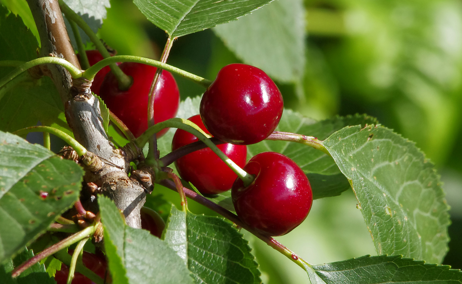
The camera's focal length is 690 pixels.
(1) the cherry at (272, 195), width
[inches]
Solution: Roughly 0.8 in.
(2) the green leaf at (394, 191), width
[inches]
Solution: Roughly 1.0 in.
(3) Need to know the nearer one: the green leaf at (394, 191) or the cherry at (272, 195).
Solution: That's the cherry.
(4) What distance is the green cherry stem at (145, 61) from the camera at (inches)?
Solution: That's 6.1 in.
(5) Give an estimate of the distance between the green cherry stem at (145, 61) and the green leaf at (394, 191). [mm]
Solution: It's about 85 mm.
